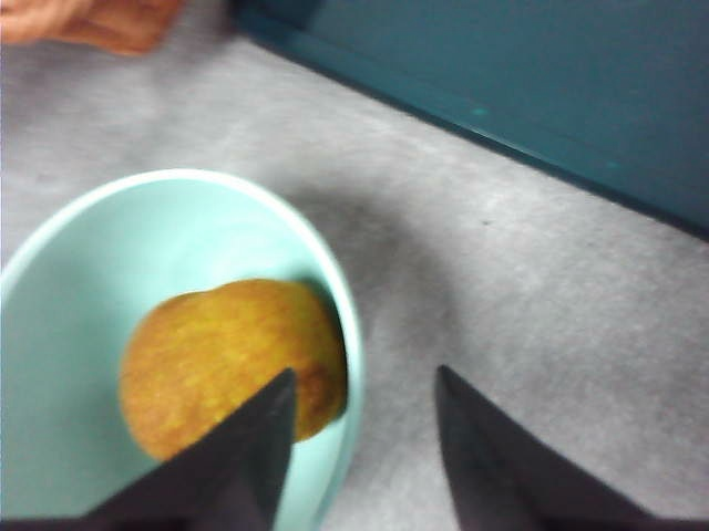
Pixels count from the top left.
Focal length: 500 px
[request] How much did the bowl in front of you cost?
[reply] I can't tell from the photo.
[request] quick q: point 682,313 under 6.4 centimetres from the cam? Write 1 for yes and 0 for no.
[reply] 0
[request] I need to know which of the yellow-brown fruit @ 227,358 and point 253,406 is farther from the camera.
[reply] the yellow-brown fruit @ 227,358
[request] Judging by depth only, is point 226,430 nearer to the viewer than the spot @ 521,288? Write 1 for yes and 0 for no.
[reply] 1
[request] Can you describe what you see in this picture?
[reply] A lumpy orange-brown object sits in a pale mint-green bowl on a grey surface, with a dark teal object and a bit of orange-brown material near the top and two dark gripper fingers at the bottom.
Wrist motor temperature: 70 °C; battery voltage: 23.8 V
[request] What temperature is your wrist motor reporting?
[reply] 70 °C
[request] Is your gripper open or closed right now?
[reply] It's open.
